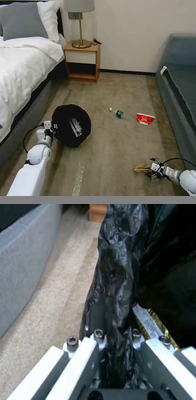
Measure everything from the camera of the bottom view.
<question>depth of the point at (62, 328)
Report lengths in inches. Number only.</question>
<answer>16.4</answer>
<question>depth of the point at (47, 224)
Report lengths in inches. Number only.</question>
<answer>22.8</answer>
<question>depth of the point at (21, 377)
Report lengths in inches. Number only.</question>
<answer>12.7</answer>
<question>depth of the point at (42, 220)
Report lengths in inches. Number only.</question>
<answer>20.3</answer>
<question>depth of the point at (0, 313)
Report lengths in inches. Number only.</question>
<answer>14.0</answer>
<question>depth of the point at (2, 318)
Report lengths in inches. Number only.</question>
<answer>14.3</answer>
